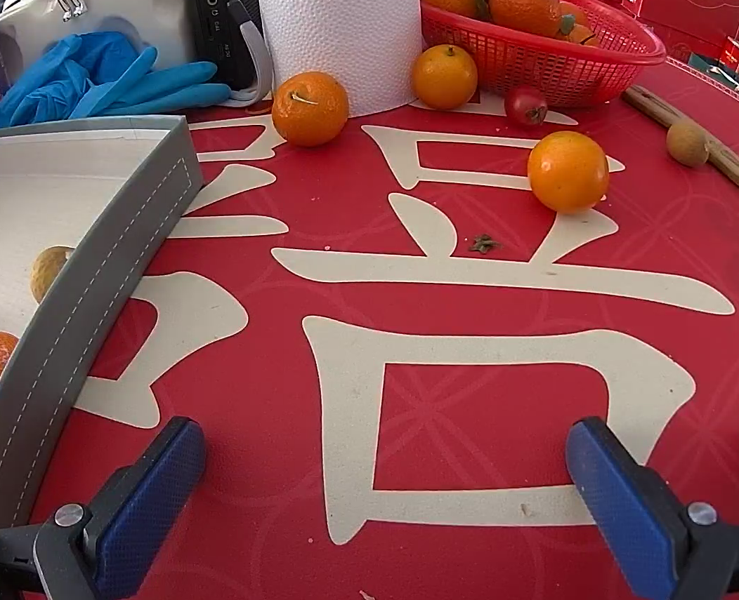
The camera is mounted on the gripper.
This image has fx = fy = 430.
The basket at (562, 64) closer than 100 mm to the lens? No.
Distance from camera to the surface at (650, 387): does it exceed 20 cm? No.
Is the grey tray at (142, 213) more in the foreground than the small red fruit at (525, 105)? Yes.
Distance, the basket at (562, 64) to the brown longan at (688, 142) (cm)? I'd say 8 cm.
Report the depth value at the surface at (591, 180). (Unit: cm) About 14 cm.
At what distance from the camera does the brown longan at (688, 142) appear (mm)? I'd say 177 mm.
